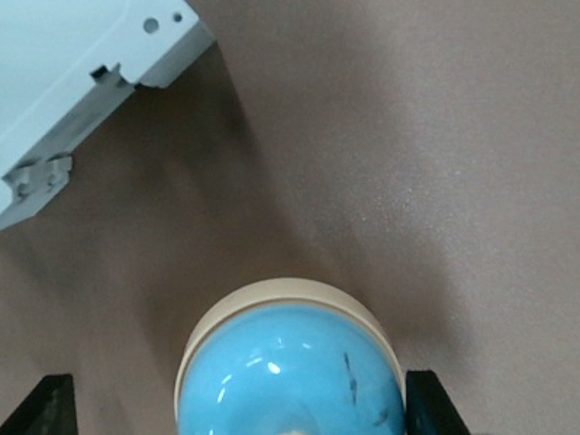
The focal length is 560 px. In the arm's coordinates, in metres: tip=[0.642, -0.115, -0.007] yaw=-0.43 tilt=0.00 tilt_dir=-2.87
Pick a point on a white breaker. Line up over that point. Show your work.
White breaker: pixel (5, 22)
Spot straight below the gripper: (240, 382)
Error right in the image ≈ -0.045 m
Error up in the image ≈ 0.098 m
Image right, in the arm's axes = (cos(yaw), sin(yaw)) = (cos(-0.43), sin(-0.43)) = (0.909, -0.417)
Image up, in the arm's axes = (-sin(yaw), cos(yaw)) = (0.417, 0.909)
Move = error right × image right + error up × image up = -0.045 × (0.909, -0.417) + 0.098 × (0.417, 0.909) = (0.000, 0.108) m
Target = tip + move = (0.642, -0.115) + (0.000, 0.108) = (0.642, -0.007) m
Length of the move = √(0.000² + 0.108²) = 0.108 m
Lined up already (within 0.02 m)? 0.108 ≥ 0.02, so no
